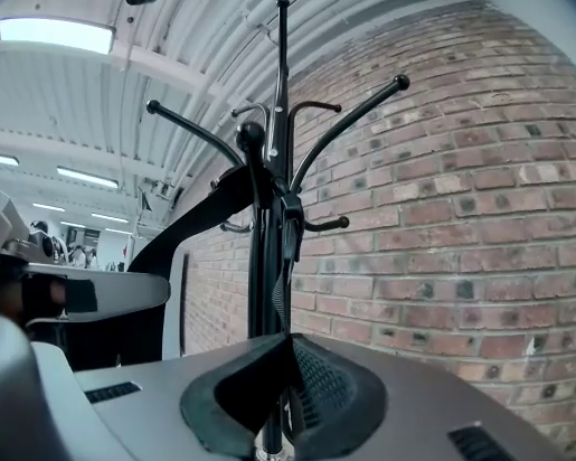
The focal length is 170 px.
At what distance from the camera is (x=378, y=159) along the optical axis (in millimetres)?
437

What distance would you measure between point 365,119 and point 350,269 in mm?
493

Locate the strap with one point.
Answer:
(280, 287)

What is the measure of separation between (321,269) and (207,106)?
1895mm

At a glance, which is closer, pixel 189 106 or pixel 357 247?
pixel 357 247

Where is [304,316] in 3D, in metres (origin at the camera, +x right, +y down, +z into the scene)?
(0.053, 0.268, 0.488)

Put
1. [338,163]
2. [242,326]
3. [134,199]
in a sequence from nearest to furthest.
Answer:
[338,163]
[242,326]
[134,199]

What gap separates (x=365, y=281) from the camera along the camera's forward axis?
391mm

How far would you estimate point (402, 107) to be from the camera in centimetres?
40.7

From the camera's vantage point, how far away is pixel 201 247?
1.318m

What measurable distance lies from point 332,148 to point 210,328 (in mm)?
1219

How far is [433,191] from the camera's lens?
0.321 meters

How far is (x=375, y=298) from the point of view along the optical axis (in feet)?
1.186

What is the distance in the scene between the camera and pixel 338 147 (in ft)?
1.797

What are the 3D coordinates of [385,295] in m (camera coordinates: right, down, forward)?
(0.231, 0.150, 0.347)

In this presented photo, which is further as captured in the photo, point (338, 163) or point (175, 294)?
point (175, 294)

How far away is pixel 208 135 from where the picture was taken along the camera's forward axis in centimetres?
20.4

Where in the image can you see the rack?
(282, 74)

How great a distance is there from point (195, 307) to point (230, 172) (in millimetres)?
1475
